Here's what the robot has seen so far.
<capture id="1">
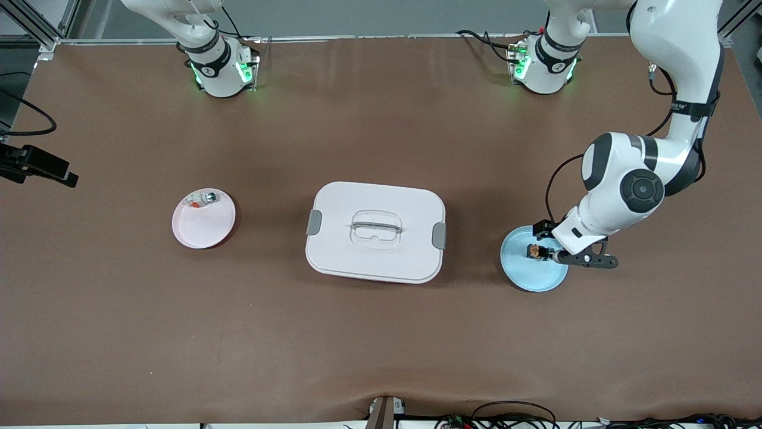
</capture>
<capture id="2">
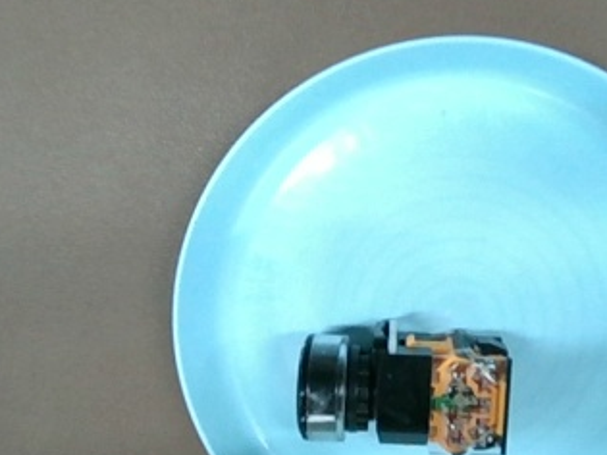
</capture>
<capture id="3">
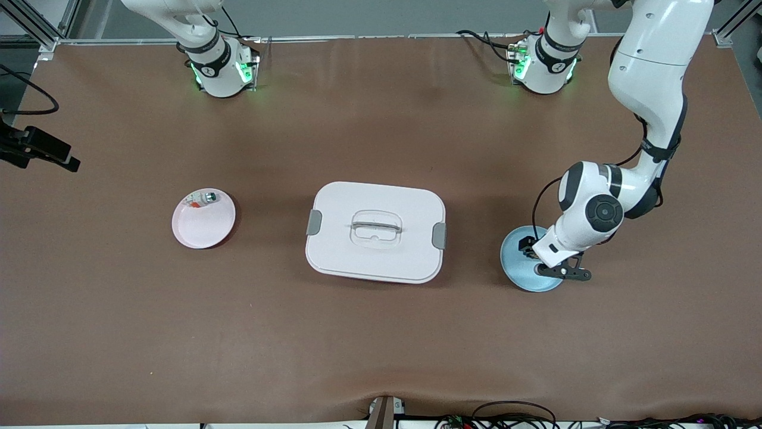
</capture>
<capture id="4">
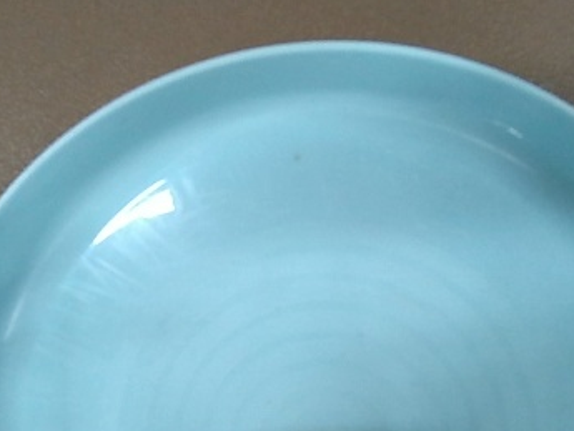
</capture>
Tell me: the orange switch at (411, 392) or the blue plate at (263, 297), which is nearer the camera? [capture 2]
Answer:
The orange switch
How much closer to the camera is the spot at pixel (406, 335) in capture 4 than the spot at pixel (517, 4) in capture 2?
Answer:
91 mm
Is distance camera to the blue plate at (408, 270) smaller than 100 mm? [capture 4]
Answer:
No
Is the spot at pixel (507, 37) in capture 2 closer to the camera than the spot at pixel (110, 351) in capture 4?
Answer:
No
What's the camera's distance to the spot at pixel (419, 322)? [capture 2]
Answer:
About 252 mm
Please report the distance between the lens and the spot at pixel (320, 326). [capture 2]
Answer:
About 259 mm
